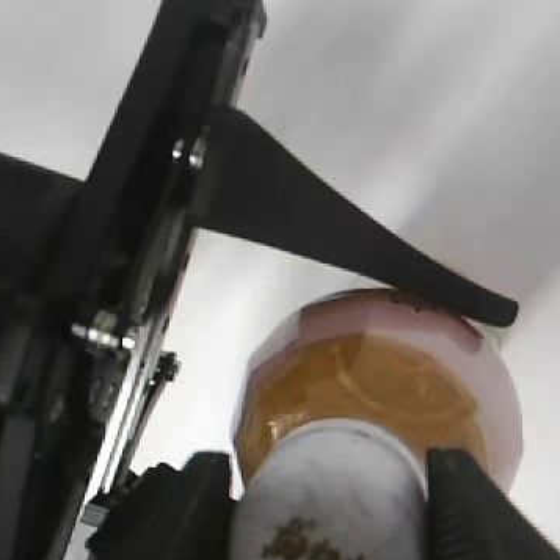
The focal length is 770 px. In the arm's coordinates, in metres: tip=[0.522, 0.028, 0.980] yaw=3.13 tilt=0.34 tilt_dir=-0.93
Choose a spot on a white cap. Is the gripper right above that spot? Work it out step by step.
White cap: at (328, 541)
Where the gripper would land: (331, 508)
Gap right in the image ~ 0.002 m
Gap up in the image ~ -0.001 m
Image right, in the arm's axes = (cos(yaw), sin(yaw)) = (cos(3.13), sin(3.13)) = (-1.000, 0.012)
Image up, in the arm's axes = (-sin(yaw), cos(yaw)) = (-0.012, -1.000)
Move = gap right * image right + gap up * image up = 0.002 * (-1.000, 0.012) + (-0.001) * (-0.012, -1.000) = (-0.002, 0.001) m
New position = tip + move = (0.522, 0.028) + (-0.002, 0.001) = (0.520, 0.029) m
Length of the move = sqrt((-0.002)**2 + 0.001**2) = 0.002 m
Lined up (within 0.02 m)? 0.002 < 0.02, so yes
